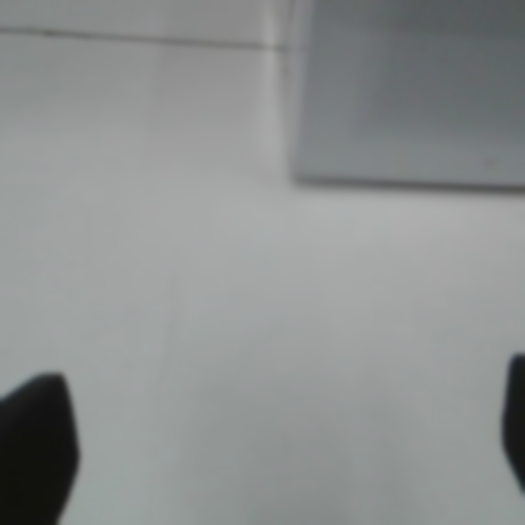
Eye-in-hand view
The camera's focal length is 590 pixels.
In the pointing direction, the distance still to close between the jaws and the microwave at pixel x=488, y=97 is thirty-eight centimetres.
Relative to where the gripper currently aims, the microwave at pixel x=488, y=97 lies sixteen centimetres right and three centimetres up.
